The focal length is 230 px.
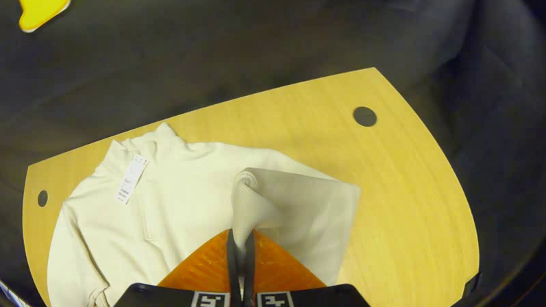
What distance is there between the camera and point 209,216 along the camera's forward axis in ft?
1.15

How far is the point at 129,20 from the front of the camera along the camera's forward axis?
0.757ft

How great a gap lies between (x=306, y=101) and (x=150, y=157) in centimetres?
37.3

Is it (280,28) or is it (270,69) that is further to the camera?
(270,69)

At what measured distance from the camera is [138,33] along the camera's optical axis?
26.1 cm

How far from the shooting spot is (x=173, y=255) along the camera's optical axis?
0.31 metres

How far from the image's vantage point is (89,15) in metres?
0.18

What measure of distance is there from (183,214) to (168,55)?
0.33m

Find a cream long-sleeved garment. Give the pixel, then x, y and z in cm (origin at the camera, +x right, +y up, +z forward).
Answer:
(159, 209), at (-20.6, -12.2, 35.4)

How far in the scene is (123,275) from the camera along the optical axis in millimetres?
283

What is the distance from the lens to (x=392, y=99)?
499 millimetres

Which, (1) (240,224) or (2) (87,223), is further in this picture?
(2) (87,223)

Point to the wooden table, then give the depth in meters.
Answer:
[405,195], 0.373 meters

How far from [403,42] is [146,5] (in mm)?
620

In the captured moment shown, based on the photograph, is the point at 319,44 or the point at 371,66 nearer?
the point at 319,44

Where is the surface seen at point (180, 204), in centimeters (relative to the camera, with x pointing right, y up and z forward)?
(-16.4, -10.8, 36.2)

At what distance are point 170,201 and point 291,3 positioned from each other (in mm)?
472

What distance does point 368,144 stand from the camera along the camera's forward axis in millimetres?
432

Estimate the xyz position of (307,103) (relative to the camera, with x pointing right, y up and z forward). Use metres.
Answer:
(0.081, 0.130, 0.489)
